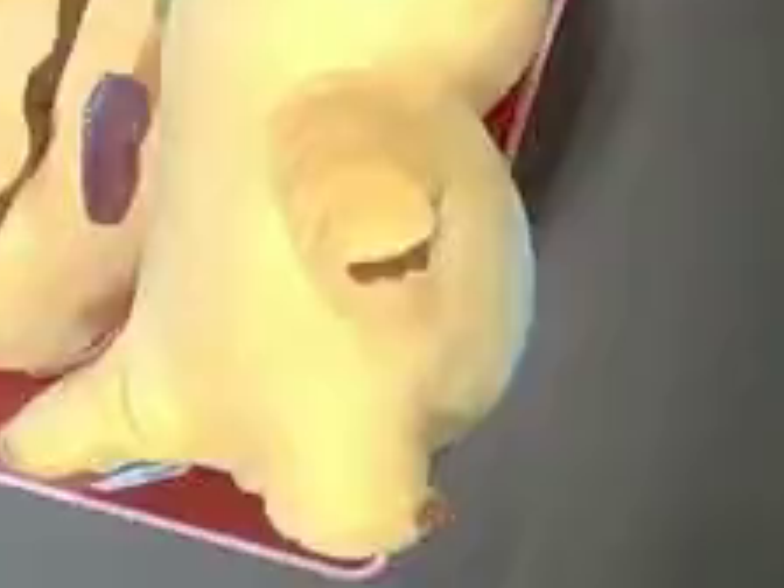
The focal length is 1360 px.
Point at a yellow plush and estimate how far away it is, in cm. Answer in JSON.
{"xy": [334, 288], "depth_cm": 38.0}
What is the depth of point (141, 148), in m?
0.448
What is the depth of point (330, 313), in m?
0.387
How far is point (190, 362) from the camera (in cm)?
42.2
